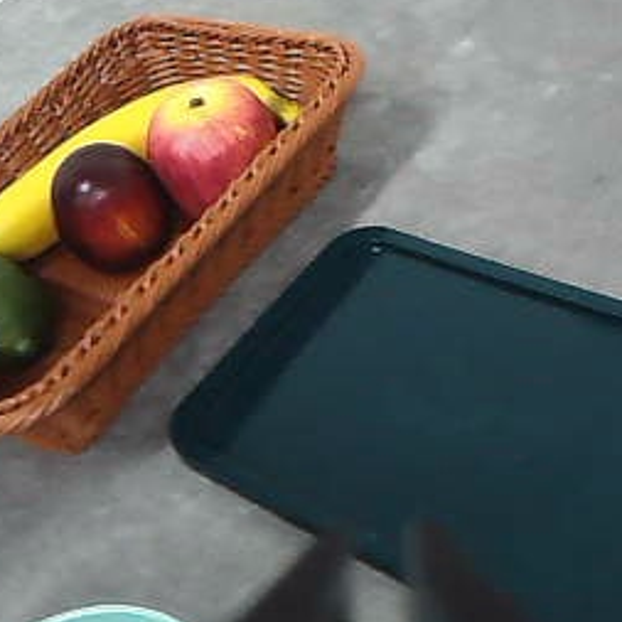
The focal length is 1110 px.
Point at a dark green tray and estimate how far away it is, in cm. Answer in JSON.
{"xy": [529, 446], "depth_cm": 46.8}
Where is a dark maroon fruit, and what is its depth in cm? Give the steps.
Pixel: (109, 202)
Edges: (62, 244), (154, 174)
Size in the image = √((154 − 62)² + (244 − 174)²) = 116 px
True size ≈ 6.1 cm
Distance = focal length × true size ÷ size in the image = 1110 × 6.1 ÷ 116 = 58.4 cm
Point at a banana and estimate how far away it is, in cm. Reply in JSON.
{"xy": [35, 197], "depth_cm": 60.9}
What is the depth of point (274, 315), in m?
0.562
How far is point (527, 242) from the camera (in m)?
0.566
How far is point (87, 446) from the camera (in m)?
0.533
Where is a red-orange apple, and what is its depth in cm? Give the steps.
Pixel: (207, 143)
Edges: (160, 181), (252, 89)
Size in the image = √((252 − 160)² + (181 − 89)²) = 130 px
True size ≈ 6.9 cm
Distance = focal length × true size ÷ size in the image = 1110 × 6.9 ÷ 130 = 58.9 cm
